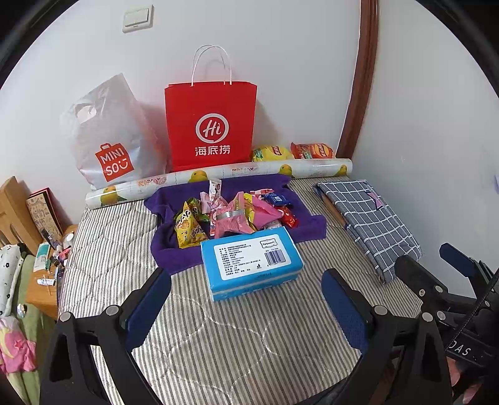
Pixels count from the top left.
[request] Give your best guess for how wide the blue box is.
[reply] 0.096 m.
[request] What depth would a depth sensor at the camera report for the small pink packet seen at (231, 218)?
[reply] 0.326 m.
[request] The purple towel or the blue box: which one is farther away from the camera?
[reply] The purple towel.
